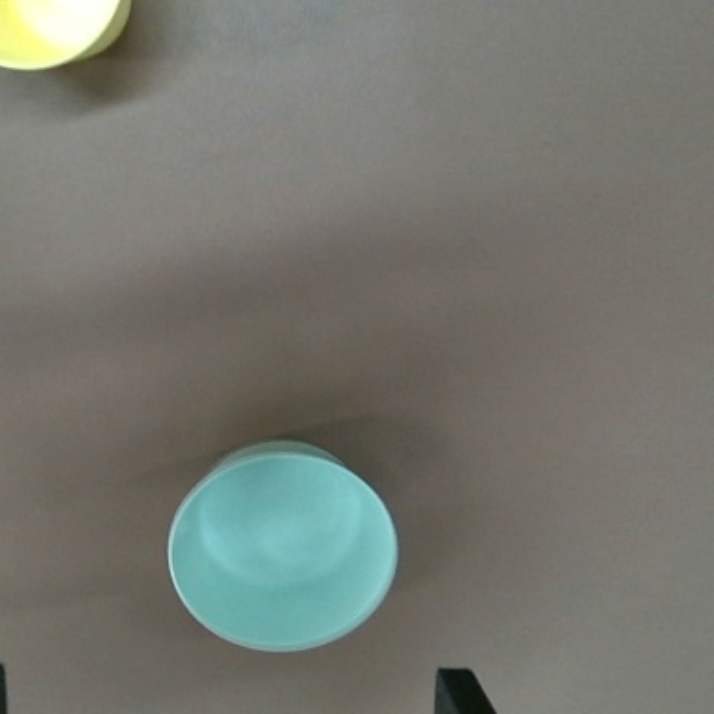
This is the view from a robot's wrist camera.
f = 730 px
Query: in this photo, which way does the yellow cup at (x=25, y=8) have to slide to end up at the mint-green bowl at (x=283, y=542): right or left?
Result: right
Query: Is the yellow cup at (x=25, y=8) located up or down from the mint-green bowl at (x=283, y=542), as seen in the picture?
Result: up
